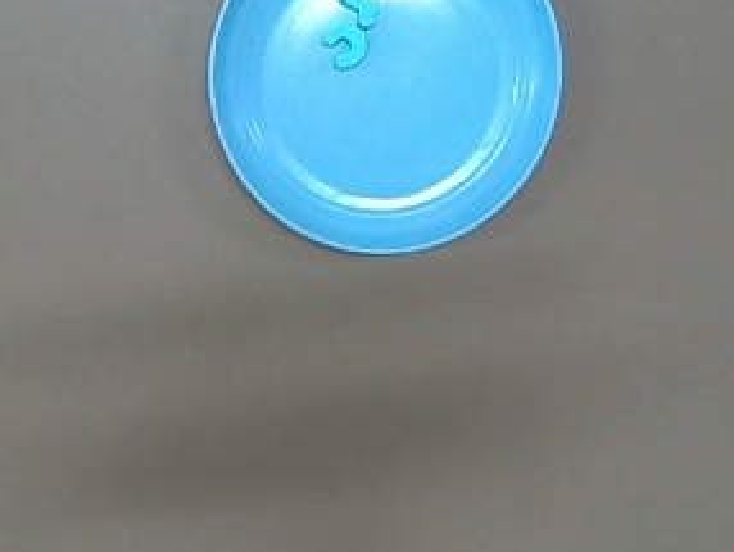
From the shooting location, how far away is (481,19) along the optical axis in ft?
1.874

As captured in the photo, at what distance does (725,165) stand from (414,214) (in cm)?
19.1

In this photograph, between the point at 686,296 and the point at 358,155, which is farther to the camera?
the point at 686,296

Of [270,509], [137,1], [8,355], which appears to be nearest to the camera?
[137,1]

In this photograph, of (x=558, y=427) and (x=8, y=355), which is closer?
(x=8, y=355)

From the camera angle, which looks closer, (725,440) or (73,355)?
(73,355)

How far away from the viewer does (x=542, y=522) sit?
65.4 centimetres

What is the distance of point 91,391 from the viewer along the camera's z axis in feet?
1.979

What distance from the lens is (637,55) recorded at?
593 millimetres

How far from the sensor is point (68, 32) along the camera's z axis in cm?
55.5

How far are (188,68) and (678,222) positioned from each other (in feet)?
1.009

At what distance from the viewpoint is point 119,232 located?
1.914 ft

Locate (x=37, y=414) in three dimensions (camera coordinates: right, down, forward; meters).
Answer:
(-0.205, 0.086, 0.603)

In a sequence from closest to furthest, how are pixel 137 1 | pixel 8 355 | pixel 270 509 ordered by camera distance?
pixel 137 1 → pixel 8 355 → pixel 270 509

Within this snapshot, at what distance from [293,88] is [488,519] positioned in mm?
303

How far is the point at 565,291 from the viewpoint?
620mm

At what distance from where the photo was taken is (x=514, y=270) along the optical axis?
2.014ft

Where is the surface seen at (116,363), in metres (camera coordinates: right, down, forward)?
(-0.154, 0.054, 0.601)

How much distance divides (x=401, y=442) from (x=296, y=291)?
11.9 centimetres

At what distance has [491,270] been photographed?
612mm

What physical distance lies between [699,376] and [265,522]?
29.1 cm

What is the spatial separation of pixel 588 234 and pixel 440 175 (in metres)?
0.101

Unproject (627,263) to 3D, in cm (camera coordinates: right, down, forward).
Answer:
(15.8, -0.8, 62.0)
